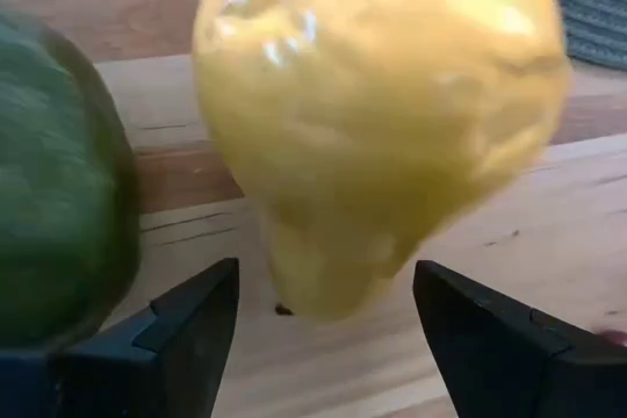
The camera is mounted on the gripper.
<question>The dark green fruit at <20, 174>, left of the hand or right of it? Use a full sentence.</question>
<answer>The dark green fruit at <20, 174> lies to the gripper's left.</answer>
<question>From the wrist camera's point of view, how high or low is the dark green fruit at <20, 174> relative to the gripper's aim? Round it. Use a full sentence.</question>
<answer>In the tool frame, the up-or-down offset from the tool line to the dark green fruit at <20, 174> is 4 cm up.</answer>
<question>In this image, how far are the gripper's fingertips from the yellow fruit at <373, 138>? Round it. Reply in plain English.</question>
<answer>Distance from the fingertips to the yellow fruit at <373, 138>: 5 cm.</answer>
